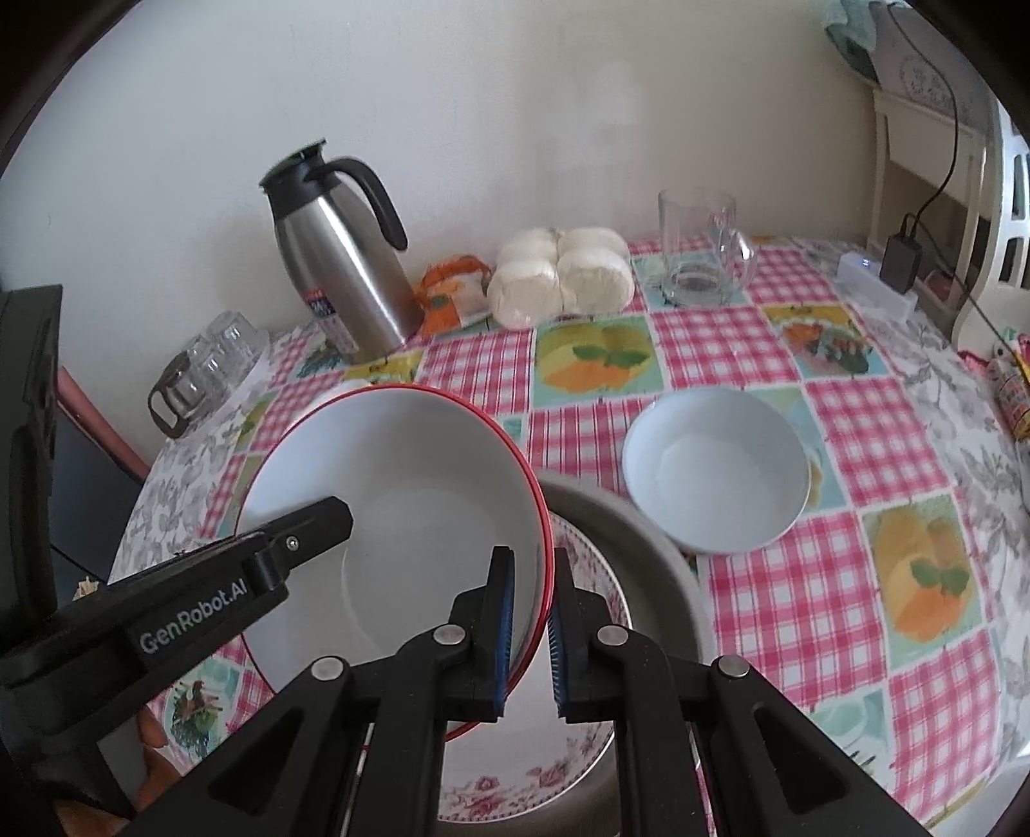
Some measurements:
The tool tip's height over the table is 4.8 in.
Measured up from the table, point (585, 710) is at 6.4 in.
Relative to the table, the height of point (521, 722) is 1.5 in.
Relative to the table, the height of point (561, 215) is 1.6 in.
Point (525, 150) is 5.8 in above the table.
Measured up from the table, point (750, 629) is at 0.0 in.
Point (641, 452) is 1.7 in above the table.
